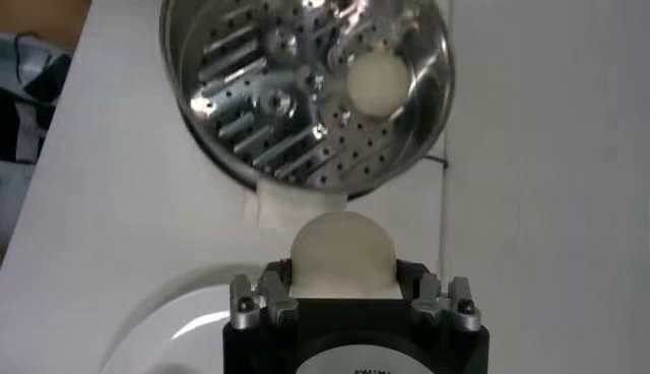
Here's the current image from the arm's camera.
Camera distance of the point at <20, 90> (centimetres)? 85.7 centimetres
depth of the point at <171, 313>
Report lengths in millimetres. 416 millimetres
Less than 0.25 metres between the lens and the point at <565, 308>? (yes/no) no
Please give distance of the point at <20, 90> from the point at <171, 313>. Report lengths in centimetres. 85.1 centimetres
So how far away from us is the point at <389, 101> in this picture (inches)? 15.1 inches
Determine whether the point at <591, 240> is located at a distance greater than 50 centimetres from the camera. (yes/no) no
